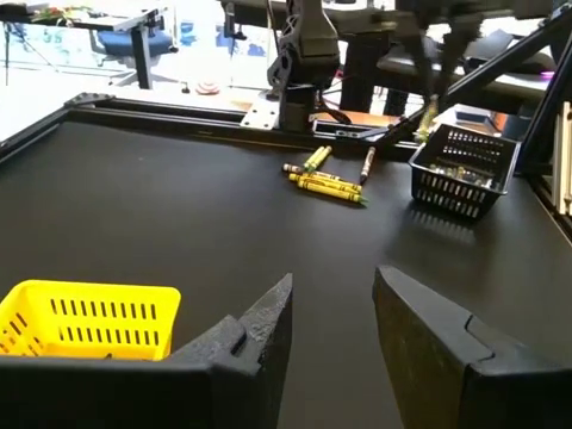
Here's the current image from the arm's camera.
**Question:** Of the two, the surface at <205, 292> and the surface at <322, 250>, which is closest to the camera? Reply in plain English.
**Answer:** Checking the surface at <205, 292> against the surface at <322, 250>, the one with less depth is the surface at <205, 292>.

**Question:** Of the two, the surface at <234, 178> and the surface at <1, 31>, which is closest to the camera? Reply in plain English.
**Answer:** Checking the surface at <234, 178> against the surface at <1, 31>, the one with less depth is the surface at <234, 178>.

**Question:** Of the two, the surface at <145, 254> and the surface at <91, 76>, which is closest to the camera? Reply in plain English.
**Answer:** Checking the surface at <145, 254> against the surface at <91, 76>, the one with less depth is the surface at <145, 254>.

